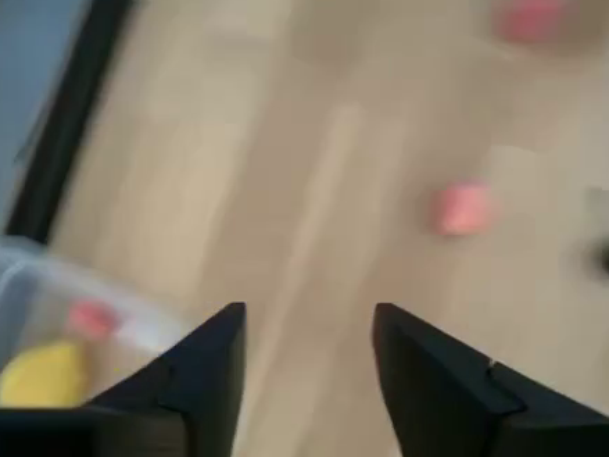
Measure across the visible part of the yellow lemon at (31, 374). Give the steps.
Actual size: about 4.8 cm
Edges: (0, 374), (85, 374)
Size in the image = 85 - 0 = 85 px
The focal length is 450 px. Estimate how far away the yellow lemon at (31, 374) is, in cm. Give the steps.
Depth = focal length * actual size / size in the image = 450 * 4.8 / 85 = 25.4 cm
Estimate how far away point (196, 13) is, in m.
0.284
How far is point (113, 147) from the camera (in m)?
0.279
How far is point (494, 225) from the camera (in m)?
0.258
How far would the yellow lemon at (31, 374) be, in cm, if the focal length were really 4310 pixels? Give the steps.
Depth = focal length * actual size / size in the image = 4310 * 4.8 / 85 = 243.4 cm
